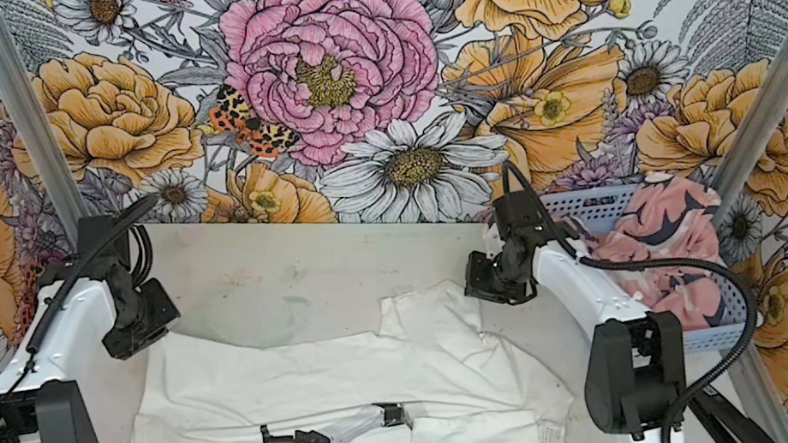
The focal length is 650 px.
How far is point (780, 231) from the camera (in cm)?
106.0
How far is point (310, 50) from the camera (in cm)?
99.9
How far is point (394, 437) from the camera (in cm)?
96.9
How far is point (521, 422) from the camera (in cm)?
97.0
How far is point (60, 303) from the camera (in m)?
0.609
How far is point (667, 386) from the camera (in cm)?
70.8
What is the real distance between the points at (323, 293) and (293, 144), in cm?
26.5
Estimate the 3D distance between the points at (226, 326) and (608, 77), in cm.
74.1
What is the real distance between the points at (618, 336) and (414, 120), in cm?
55.6
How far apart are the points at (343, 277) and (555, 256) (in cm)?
44.3
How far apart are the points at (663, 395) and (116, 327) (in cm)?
63.1
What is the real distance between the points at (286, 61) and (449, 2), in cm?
26.2
